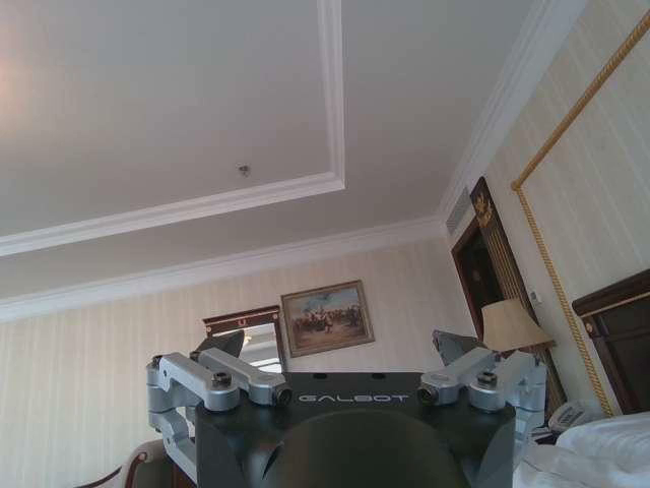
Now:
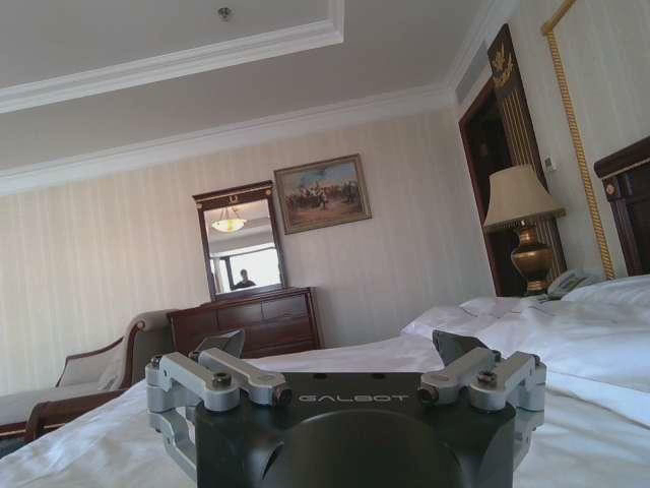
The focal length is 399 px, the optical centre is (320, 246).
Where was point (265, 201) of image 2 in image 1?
[272, 325]
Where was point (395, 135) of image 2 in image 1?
[393, 262]
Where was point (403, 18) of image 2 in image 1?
[395, 171]
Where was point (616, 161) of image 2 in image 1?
[590, 303]
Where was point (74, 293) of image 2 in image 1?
[76, 418]
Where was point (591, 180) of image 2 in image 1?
[573, 316]
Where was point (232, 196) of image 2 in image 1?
[240, 320]
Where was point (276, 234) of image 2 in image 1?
[282, 357]
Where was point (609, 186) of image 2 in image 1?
[588, 325]
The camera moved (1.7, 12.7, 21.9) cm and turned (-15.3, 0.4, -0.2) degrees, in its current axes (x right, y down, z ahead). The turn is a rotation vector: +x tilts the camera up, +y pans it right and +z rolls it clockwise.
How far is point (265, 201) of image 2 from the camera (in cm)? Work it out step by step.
In image 1: (272, 325)
Lens distortion: small
Corrected for the turn = (272, 325) rotated by (15.3, -0.4, 0.2) degrees = (270, 217)
Disparity in y = 217 - 201 = 16 px
Pixels from centre = 217 - 246 = -29 px
Depth = (focal length * move down - pixels from centre * move ahead) / disparity = (399 * 12.7 - (-29) * 21.9) / 16 = (5067.3 - (-635.1)) / 16 = 5702.4 / 16 = 356.4 cm
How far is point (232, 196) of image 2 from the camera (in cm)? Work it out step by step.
In image 1: (240, 320)
Lens distortion: small
Corrected for the turn = (240, 320) rotated by (15.3, -0.4, 0.2) degrees = (238, 212)
Disparity in y = 212 - 196 = 16 px
Pixels from centre = 212 - 246 = -34 px
Depth = (focal length * move down - pixels from centre * move ahead) / disparity = (399 * 12.7 - (-34) * 21.9) / 16 = (5067.3 - (-744.6)) / 16 = 5811.9 / 16 = 363.2 cm
